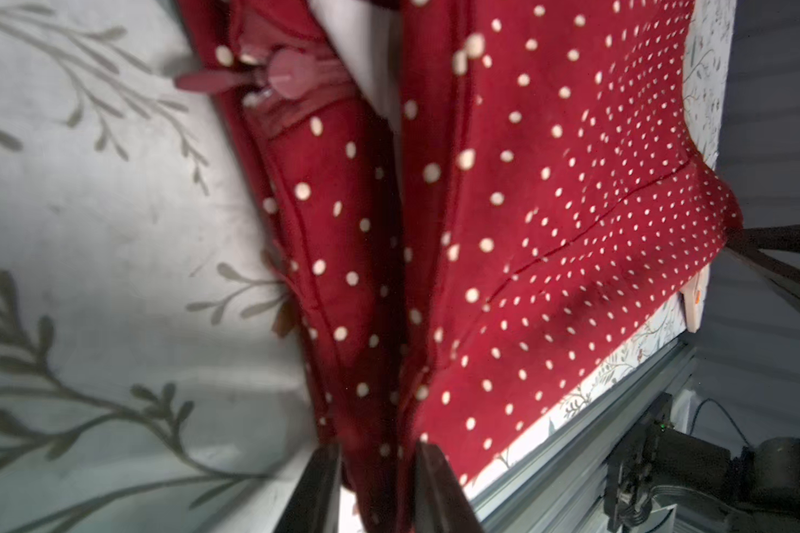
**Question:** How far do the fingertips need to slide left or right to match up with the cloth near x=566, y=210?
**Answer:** right by 8.8 cm

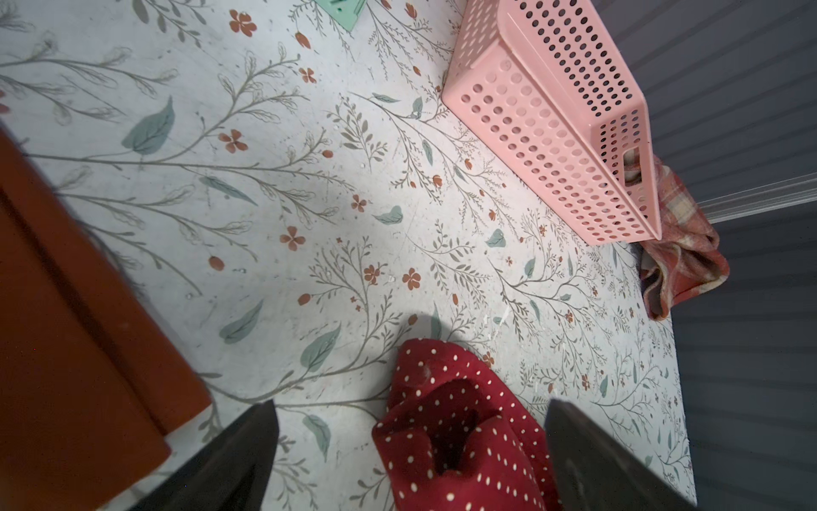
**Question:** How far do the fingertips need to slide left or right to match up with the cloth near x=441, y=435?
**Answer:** right by 2.2 cm

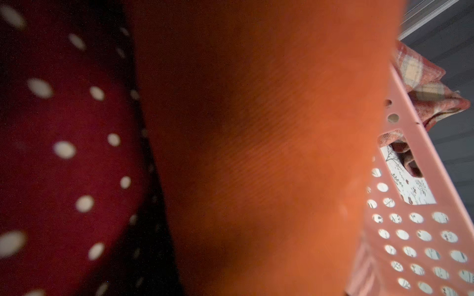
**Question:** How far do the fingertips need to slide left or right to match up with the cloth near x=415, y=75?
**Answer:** right by 30.5 cm

